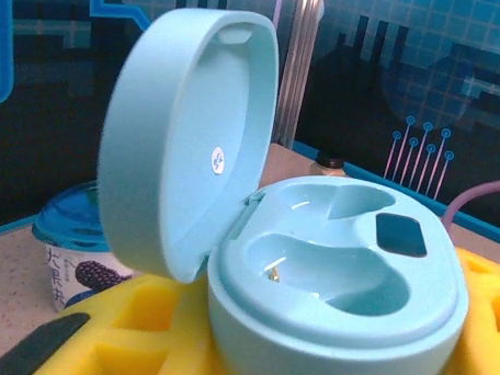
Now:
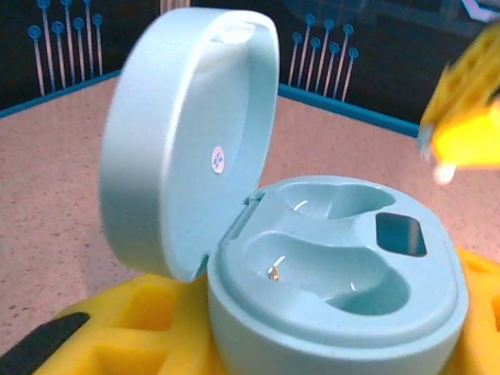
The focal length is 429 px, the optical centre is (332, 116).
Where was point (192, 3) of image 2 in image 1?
[305, 95]
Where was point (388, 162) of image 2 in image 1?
hidden
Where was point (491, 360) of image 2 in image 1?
on the gripper
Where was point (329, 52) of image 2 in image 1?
[426, 151]
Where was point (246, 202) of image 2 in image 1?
on the gripper
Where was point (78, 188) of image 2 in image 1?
hidden
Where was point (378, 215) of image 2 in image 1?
on the gripper
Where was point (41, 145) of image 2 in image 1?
hidden
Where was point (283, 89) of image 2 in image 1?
[378, 181]
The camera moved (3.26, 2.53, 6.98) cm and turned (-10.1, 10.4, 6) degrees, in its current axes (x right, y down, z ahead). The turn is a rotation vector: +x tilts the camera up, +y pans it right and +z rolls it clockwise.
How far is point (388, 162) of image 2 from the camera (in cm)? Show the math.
In image 1: hidden, so can't triangulate
Depth ≈ 61.6 cm
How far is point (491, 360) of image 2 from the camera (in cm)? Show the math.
In image 1: it moves with the camera, so can't triangulate
Depth ≈ 5.3 cm
